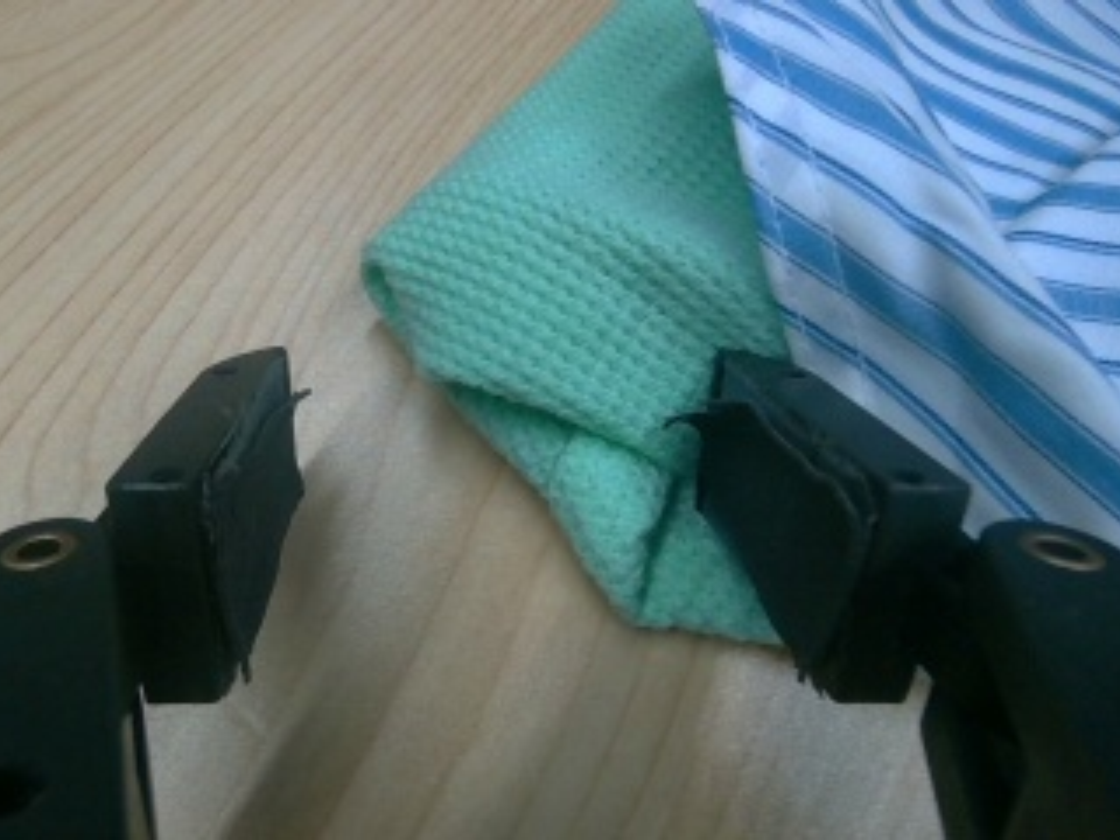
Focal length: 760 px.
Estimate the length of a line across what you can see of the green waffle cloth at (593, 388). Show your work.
True size ≈ 7.6 cm
Opposite edges: (522, 98), (652, 628)
Size in pixels = √((652 − 522)² + (628 − 98)²) = 546 px
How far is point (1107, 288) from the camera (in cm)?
10.4
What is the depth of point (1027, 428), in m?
0.086
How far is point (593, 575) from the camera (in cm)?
9.7
